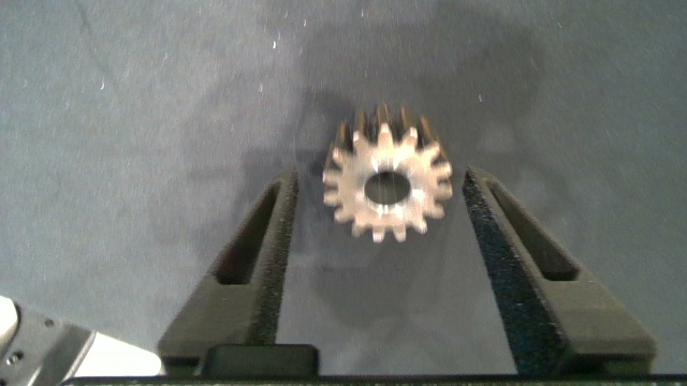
the smaller gear at <386, 188> camera range (centimeters): 11
the spot at pixel <418, 83> observed depth (centimeters): 12
measured depth of the spot at pixel <529, 120> (centimeters): 12
farther of the spot at pixel <478, 300> and the spot at pixel <526, 357>: spot at pixel <478, 300>
